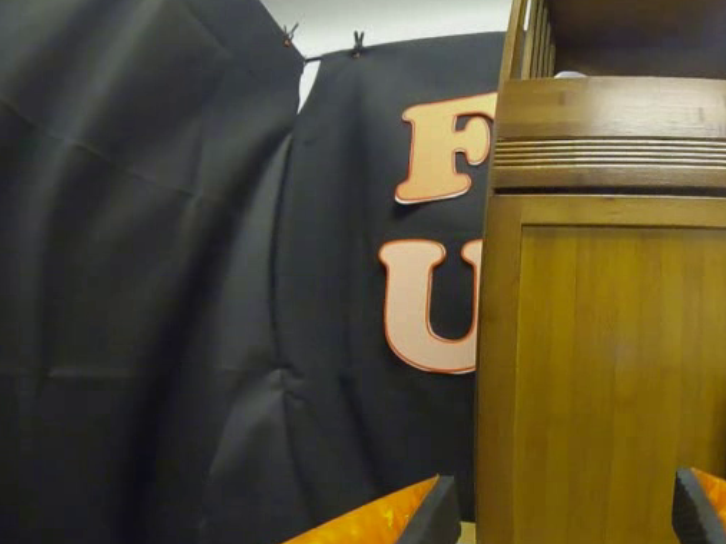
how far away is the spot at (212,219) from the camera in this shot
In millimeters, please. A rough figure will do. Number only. 965
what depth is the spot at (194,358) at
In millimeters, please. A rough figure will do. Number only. 899
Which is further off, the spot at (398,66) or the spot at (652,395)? spot at (398,66)
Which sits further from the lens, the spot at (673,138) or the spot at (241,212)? spot at (241,212)
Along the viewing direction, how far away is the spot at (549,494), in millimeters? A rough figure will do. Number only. 362
